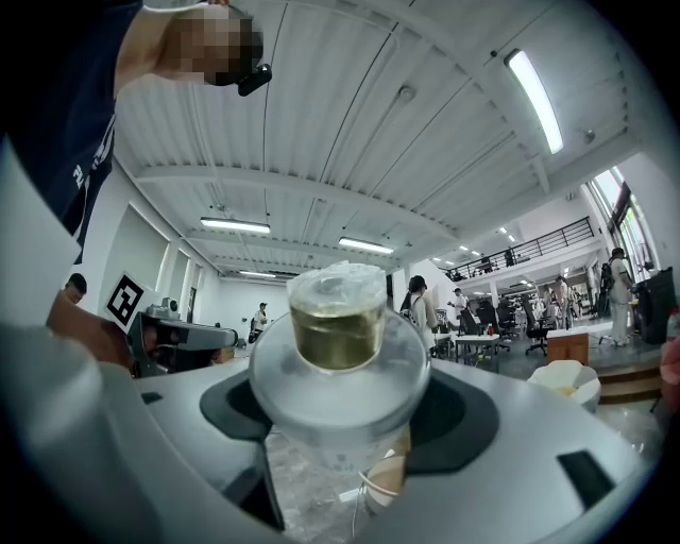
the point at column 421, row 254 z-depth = 3.9 m
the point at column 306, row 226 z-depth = 3.1 m
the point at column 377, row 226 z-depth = 3.1 m
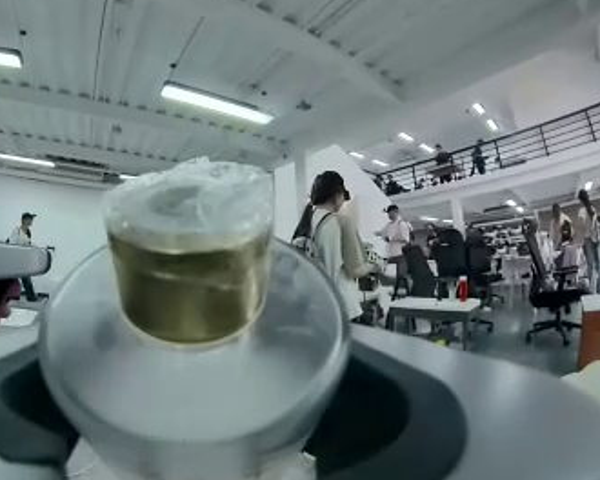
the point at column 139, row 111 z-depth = 2.7 m
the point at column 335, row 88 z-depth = 2.8 m
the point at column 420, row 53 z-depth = 2.3 m
